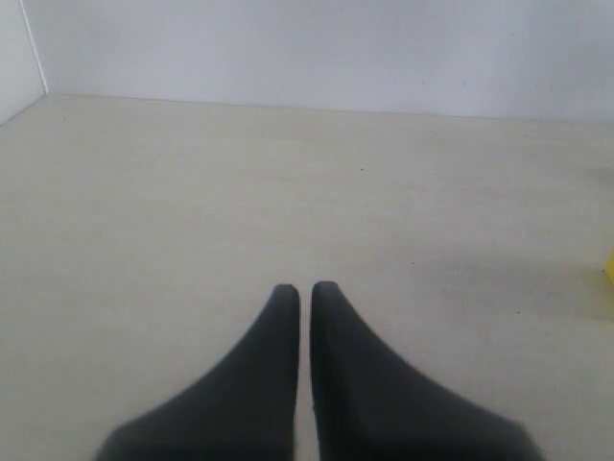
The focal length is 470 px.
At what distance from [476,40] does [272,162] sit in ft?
0.972

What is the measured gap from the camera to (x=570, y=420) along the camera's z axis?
0.285 metres

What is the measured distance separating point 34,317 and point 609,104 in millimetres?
689

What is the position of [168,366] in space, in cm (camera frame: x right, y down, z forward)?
(-8.7, 10.0, 30.4)

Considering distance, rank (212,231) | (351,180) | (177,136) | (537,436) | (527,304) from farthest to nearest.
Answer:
(177,136) → (351,180) → (212,231) → (527,304) → (537,436)

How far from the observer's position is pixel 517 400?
0.294 metres

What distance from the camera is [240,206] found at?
45.9 centimetres

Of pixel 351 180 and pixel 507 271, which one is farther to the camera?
pixel 351 180

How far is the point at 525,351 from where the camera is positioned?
326 millimetres

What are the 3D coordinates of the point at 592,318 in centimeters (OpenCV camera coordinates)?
(21.4, 8.1, 35.5)

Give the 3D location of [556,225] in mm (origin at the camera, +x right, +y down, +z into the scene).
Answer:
(239, 15, 451)

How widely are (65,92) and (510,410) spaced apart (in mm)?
660

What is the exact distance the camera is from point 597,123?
25.30 inches

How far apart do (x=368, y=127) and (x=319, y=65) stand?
102mm

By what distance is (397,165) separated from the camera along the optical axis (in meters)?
0.538

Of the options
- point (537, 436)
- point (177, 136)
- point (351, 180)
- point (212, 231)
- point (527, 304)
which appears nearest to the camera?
point (537, 436)

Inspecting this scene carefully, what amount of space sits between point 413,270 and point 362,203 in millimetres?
103

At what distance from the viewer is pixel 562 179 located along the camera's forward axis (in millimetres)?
525

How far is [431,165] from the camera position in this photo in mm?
541

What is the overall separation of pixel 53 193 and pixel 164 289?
0.188 metres

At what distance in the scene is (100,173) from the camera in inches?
19.58

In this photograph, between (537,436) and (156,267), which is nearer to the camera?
(537,436)

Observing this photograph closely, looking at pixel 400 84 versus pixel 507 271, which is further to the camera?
pixel 400 84
